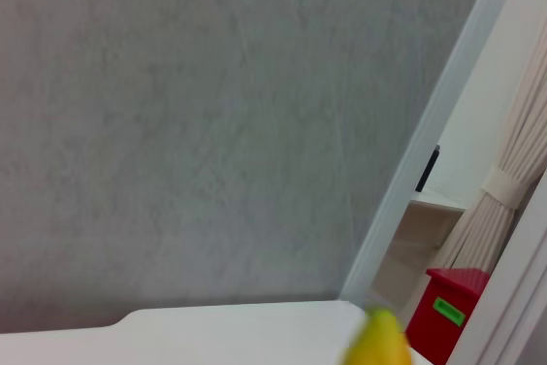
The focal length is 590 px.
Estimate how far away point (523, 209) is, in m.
1.970
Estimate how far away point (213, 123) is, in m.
0.576
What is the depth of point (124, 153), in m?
0.527
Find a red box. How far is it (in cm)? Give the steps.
Location: (450, 311)
Endpoints: (421, 299), (466, 322)
Span in pixels = √((466 − 421)² + (322 − 299)²) = 51 px
Actual span ≈ 14.1 cm
Depth = focal length × actual span ÷ span in pixels = 590 × 14.1 ÷ 51 = 163.1 cm
